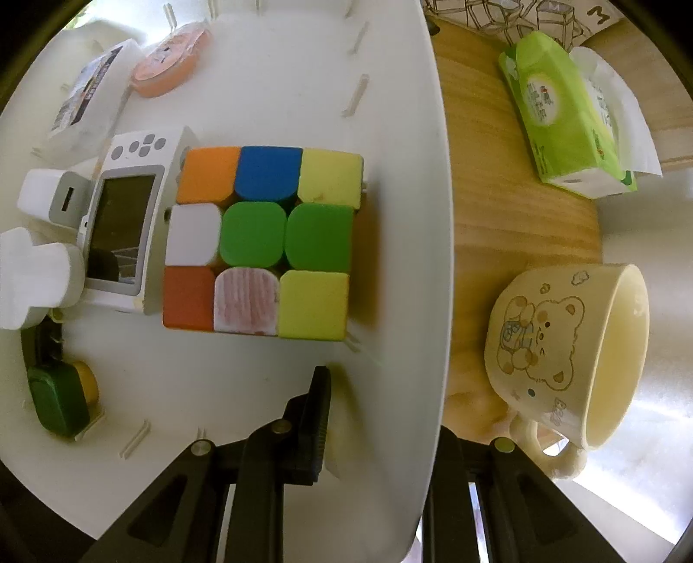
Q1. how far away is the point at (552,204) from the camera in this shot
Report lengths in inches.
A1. around 8.8 in

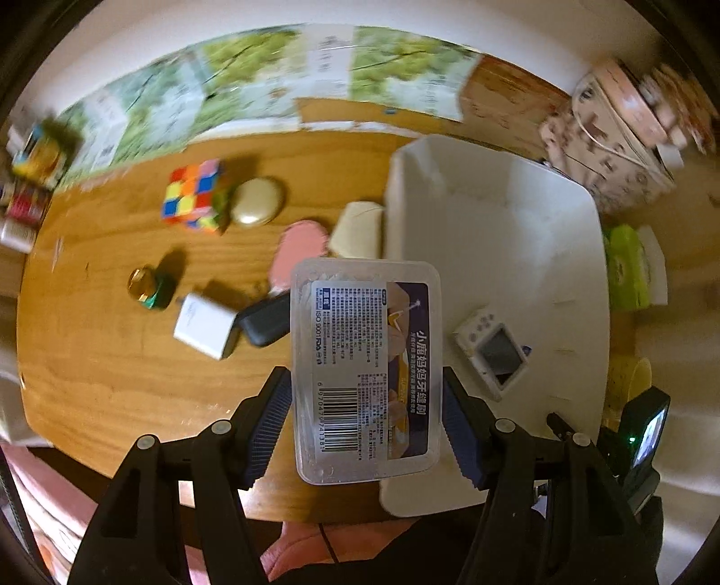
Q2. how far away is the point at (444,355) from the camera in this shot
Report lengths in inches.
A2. around 10.7 in

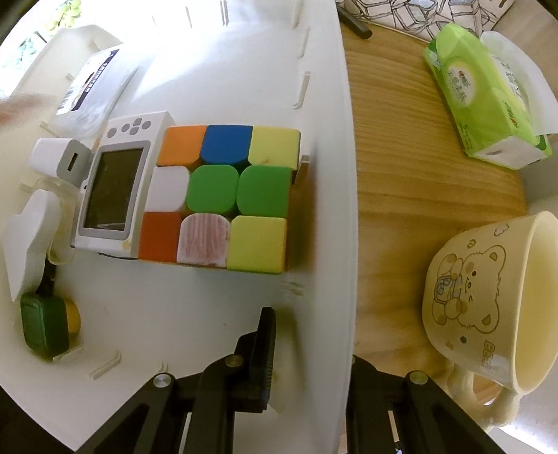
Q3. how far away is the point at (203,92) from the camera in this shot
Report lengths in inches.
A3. around 8.5 in

